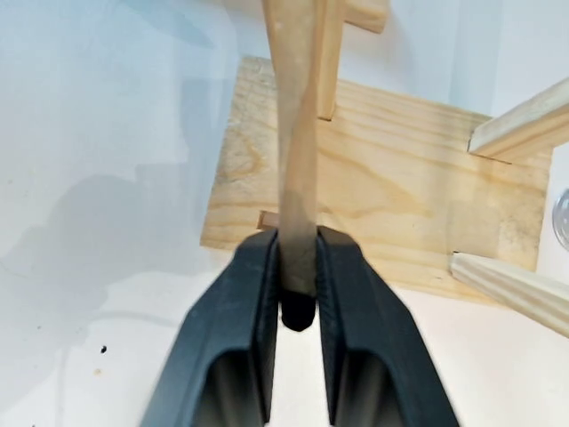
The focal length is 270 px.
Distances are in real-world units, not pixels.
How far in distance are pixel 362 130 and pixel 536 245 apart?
0.491ft

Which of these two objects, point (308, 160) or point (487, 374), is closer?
point (308, 160)

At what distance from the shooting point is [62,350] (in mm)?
186

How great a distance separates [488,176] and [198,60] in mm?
226

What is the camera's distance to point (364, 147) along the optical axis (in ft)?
0.604

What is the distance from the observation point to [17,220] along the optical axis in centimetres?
18.6

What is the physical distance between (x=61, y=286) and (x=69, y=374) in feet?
0.203

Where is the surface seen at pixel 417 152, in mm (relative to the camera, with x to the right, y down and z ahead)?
(89, -51, 187)

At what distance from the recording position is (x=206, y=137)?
0.200 metres

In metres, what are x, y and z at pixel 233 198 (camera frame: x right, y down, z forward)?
(-0.036, -0.018, 0.175)

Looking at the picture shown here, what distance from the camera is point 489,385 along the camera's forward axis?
0.212 m

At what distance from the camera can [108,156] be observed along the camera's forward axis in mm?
193

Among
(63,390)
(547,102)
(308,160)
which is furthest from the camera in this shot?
(63,390)

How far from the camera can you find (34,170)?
0.188 meters

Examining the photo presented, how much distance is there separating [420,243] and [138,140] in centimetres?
21.2

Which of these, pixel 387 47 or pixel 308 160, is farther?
pixel 387 47

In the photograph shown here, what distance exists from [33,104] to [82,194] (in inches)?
2.86

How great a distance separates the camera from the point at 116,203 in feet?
0.631

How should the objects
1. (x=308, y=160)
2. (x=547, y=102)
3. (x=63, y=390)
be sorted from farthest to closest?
(x=63, y=390) → (x=547, y=102) → (x=308, y=160)

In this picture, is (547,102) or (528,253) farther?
(528,253)

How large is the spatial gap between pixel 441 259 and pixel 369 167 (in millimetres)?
80

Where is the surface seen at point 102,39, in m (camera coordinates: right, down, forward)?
(-0.135, -0.135, 0.194)

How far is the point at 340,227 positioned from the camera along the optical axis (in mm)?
181
